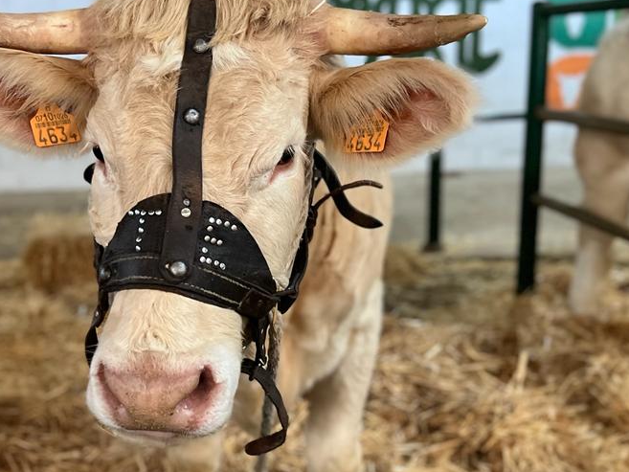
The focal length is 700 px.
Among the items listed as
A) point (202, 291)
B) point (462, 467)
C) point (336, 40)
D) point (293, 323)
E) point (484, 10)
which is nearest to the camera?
point (202, 291)

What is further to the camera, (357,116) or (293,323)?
(293,323)

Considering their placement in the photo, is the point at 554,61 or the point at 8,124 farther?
the point at 554,61

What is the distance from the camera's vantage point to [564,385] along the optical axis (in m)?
2.95

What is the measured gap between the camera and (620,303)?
3935 mm

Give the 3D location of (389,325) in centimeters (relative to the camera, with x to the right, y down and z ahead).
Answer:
(39, 47, 370)

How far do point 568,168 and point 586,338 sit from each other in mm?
5771

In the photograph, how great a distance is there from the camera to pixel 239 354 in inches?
43.1

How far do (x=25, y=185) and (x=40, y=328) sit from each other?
15.6ft

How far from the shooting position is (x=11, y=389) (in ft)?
9.63

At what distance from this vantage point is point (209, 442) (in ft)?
6.51

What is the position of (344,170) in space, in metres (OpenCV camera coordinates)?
(0.06, -0.14, 1.46)

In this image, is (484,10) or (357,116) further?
(484,10)

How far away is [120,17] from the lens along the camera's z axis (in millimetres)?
1274

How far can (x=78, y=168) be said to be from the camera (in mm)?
7785

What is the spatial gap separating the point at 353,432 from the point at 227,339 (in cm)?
116

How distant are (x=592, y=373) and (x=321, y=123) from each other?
218 centimetres

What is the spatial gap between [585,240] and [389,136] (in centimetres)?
262

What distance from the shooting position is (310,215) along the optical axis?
1.41 meters

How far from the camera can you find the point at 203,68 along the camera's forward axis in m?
1.17

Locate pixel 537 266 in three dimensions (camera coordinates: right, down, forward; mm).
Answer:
(1465, 201, 4704)

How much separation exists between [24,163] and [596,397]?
6.82 meters

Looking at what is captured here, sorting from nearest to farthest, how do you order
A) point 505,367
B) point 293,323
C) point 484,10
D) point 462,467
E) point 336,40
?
point 336,40 → point 293,323 → point 462,467 → point 505,367 → point 484,10
